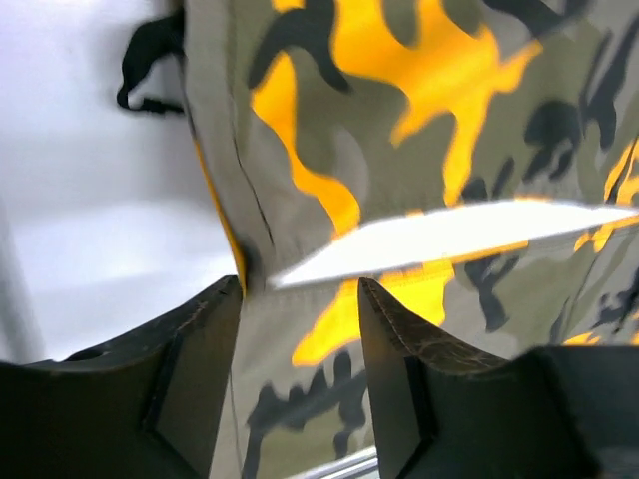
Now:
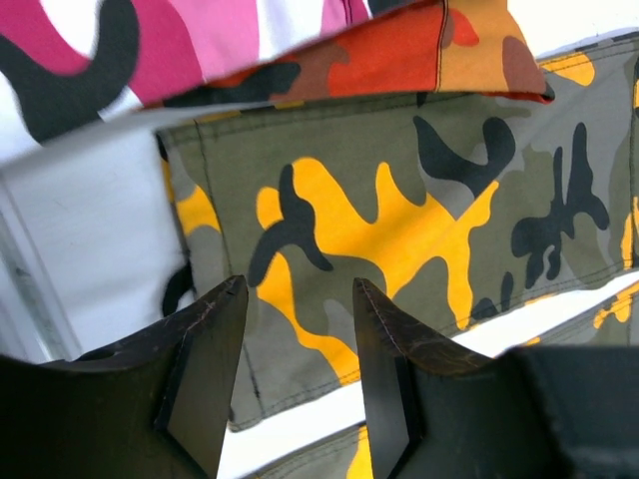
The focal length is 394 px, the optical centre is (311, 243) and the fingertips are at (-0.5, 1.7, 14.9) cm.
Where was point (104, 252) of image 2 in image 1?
out of view
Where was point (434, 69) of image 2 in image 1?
out of view
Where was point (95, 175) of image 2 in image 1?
out of view
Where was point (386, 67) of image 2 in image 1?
out of view
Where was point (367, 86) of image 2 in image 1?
out of view
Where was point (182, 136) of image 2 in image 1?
out of view
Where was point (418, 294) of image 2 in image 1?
[418, 152]
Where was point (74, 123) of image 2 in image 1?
out of view
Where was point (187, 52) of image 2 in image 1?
out of view
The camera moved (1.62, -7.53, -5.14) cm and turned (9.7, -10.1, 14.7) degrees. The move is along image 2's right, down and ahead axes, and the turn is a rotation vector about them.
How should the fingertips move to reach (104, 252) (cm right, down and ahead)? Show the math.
Match in image 1: out of view, so can't triangulate
Estimated depth ≈ 20.5 cm
Right of the camera = (x - centre x) × depth / focal length = (104 - 311) × 20.5 / 394 = -10.8 cm
Down from the camera = (y - centre y) × depth / focal length = (252 - 243) × 20.5 / 394 = 0.5 cm
From the fingertips = (right, down, depth) - fingertips = (-10.8, 0.5, 20.5) - (-0.5, 1.7, 14.9) = (-10.3, -1.2, 5.6) cm
Between the fingers? no
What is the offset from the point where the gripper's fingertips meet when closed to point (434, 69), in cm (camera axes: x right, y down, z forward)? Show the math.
Match in image 1: out of view, so can't triangulate
Estimated depth ≈ 20.0 cm
Right of the camera = (x - centre x) × depth / focal length = (434 - 311) × 20.0 / 394 = 6.2 cm
Down from the camera = (y - centre y) × depth / focal length = (69 - 243) × 20.0 / 394 = -8.8 cm
From the fingertips = (right, down, depth) - fingertips = (6.2, -8.8, 20.0) - (-0.5, 1.7, 14.9) = (6.7, -10.5, 5.1) cm
Between the fingers? no
